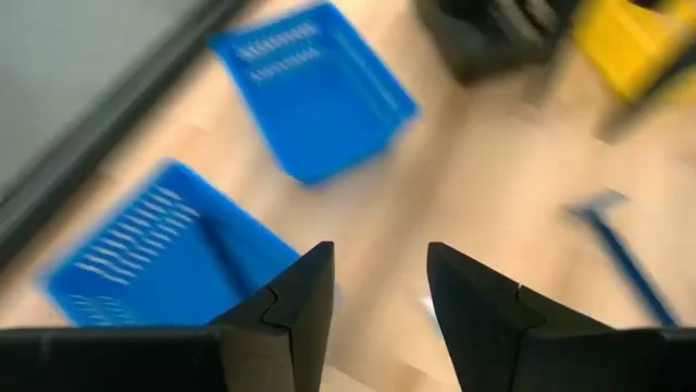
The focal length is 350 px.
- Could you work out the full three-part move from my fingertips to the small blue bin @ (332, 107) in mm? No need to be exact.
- Left 29 mm / up 24 mm / forward 246 mm.
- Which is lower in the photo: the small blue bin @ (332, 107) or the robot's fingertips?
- The robot's fingertips.
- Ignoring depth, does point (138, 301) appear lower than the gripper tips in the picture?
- Yes.
